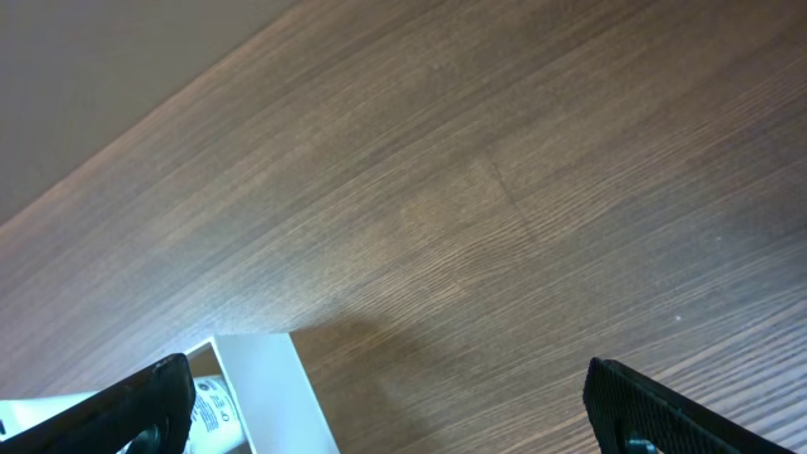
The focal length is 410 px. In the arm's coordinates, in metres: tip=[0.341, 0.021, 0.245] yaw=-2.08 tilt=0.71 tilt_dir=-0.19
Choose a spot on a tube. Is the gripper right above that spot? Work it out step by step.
Tube: at (214, 426)
Spot straight below the gripper: (482, 341)
Offset right in the image ≈ -0.160 m
Offset up in the image ≈ -0.052 m
Image right, in the arm's axes = (cos(yaw), sin(yaw)) = (cos(-2.08), sin(-2.08)) = (-0.487, -0.873)
Image up, in the arm's axes = (-sin(yaw), cos(yaw)) = (0.873, -0.487)
Move = offset right · image right + offset up · image up = -0.160 · (-0.487, -0.873) + (-0.052) · (0.873, -0.487) = (0.033, 0.165) m
Goal = tip + move = (0.341, 0.021) + (0.033, 0.165) = (0.374, 0.186) m
Distance to move = √(0.033² + 0.165²) = 0.168 m
Lined up (within 0.02 m)? 0.168 ≥ 0.02, so no
